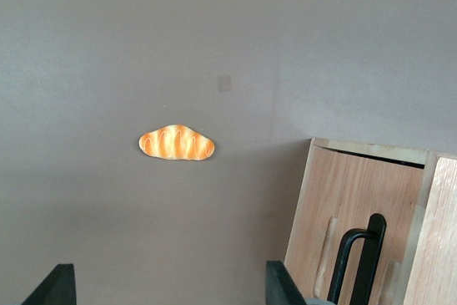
To center the gripper on the black handle at [368, 268], go left or right? Tell me briefly.
Answer:
The black handle at [368, 268]? right.
Identify whether the end effector should move up or down in the wrist image to point at the black handle at [368, 268]. Tell me briefly.
Answer:
Go down to aim at the black handle at [368, 268].
Along the tool's pointing axis, how far past the tip is the black handle at [368, 268], in metres? Tell me briefly.
Answer:
It's 0.168m.
